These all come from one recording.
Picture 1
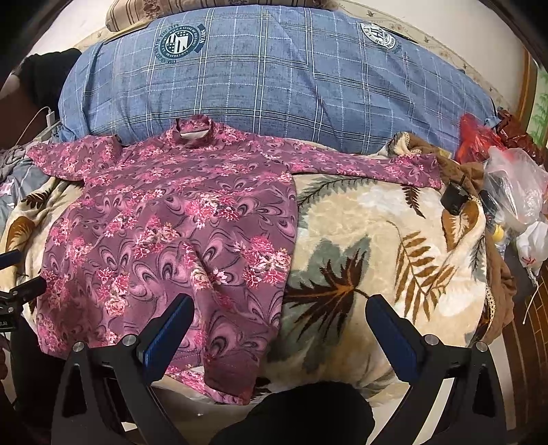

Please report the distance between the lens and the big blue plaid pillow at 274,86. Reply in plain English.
Around 42.9 cm.

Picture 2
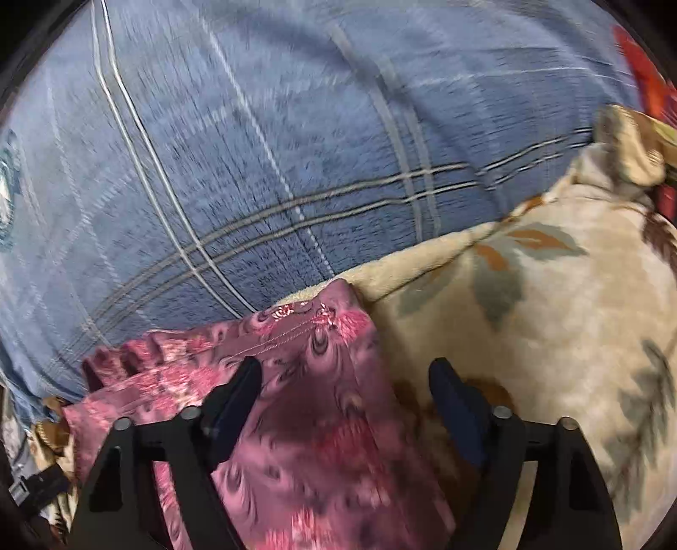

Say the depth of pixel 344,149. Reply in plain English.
I'd say 14.0 cm.

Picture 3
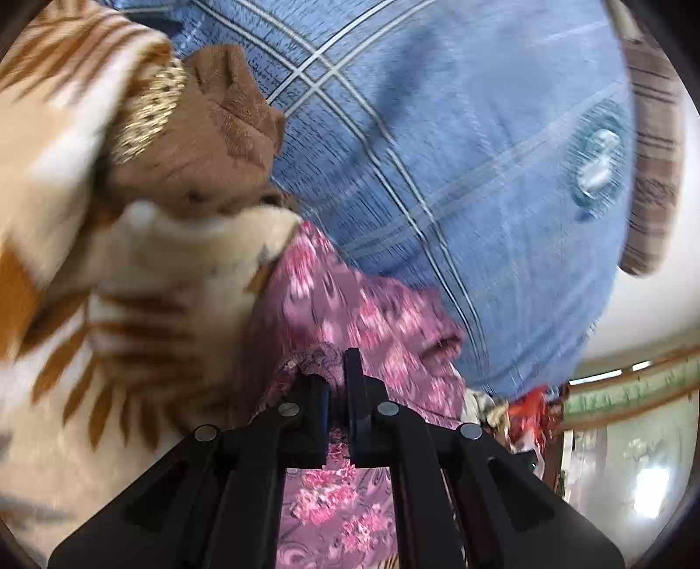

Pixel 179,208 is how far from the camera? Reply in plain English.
Looks like 10.6 cm.

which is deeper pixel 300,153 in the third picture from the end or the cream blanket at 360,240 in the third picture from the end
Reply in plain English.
Pixel 300,153 in the third picture from the end, by depth.

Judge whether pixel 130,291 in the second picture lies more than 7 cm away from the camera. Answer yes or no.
Yes

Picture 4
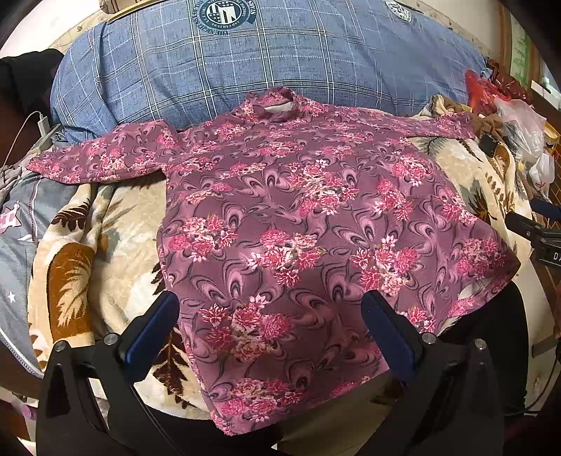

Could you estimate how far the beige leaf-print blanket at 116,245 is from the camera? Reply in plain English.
About 22.9 cm from the camera.

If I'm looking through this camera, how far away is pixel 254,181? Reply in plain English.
I'd say 25.8 cm.

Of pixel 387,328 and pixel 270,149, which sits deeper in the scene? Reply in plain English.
pixel 270,149

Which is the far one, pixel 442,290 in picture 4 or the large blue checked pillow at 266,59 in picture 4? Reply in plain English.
The large blue checked pillow at 266,59 in picture 4 is further away.

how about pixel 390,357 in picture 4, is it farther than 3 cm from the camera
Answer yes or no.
Yes

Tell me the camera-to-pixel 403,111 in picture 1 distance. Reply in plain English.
45.7 cm.

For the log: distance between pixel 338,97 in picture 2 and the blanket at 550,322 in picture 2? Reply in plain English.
Around 17.5 cm.

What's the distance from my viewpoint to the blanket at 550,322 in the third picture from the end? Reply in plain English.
It's roughly 11.0 cm from the lens.

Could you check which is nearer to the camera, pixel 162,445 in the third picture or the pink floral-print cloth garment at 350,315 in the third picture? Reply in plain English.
Going with pixel 162,445 in the third picture.

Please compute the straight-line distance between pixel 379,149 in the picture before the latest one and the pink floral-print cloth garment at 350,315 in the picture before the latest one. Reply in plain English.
About 12.8 cm.

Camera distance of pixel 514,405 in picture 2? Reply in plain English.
About 9.3 cm from the camera.

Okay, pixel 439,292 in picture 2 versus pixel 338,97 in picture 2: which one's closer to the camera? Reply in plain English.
Looks like pixel 338,97 in picture 2.

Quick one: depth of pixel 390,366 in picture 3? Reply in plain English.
It's about 22.3 cm away.

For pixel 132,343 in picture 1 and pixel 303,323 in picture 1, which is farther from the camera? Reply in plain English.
The farther one is pixel 303,323 in picture 1.

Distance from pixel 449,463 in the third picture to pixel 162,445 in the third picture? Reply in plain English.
13.2 cm

